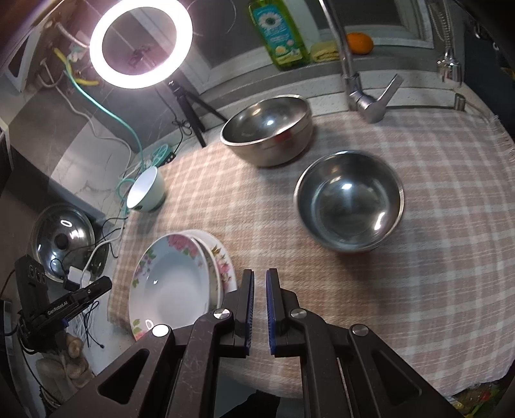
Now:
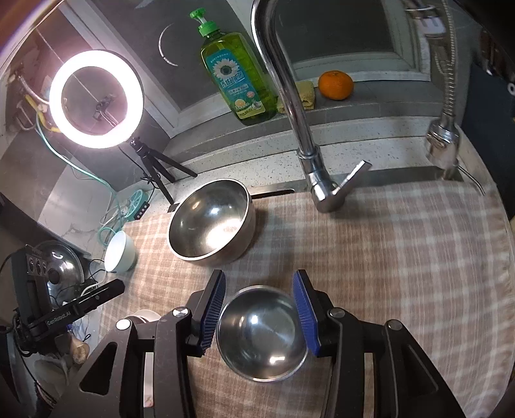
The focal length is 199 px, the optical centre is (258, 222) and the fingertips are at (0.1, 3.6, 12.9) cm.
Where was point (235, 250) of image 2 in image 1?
[294, 144]
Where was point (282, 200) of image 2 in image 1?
[329, 117]
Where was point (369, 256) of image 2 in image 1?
[416, 150]
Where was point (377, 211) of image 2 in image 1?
[411, 123]
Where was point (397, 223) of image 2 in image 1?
[430, 131]
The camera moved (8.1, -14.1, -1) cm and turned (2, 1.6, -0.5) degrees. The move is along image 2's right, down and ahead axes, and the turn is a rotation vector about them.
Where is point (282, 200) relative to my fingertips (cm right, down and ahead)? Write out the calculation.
Same point in image 1: (329, 117)
Lens distortion: too large to triangulate
Estimated depth ≈ 32.5 cm
Right of the camera = (x - centre x) · depth / focal length = (282 - 258) · 32.5 / 199 = 3.9 cm
Down from the camera = (y - centre y) · depth / focal length = (200 - 222) · 32.5 / 199 = -3.6 cm
From the fingertips = (right, down, depth) - fingertips = (3.9, -3.6, 32.5) - (0.1, 3.6, 12.9) = (3.8, -7.2, 19.6) cm
Between the fingers? no
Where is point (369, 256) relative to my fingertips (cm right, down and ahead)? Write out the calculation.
Same point in image 1: (416, 150)
Lens distortion: too large to triangulate
Estimated depth ≈ 23.0 cm
Right of the camera ≈ 14.7 cm
Down from the camera ≈ 4.4 cm
From the fingertips = (right, down, depth) - fingertips = (14.7, 4.4, 23.0) - (0.1, 3.6, 12.9) = (14.6, 0.8, 10.1) cm
Between the fingers? no
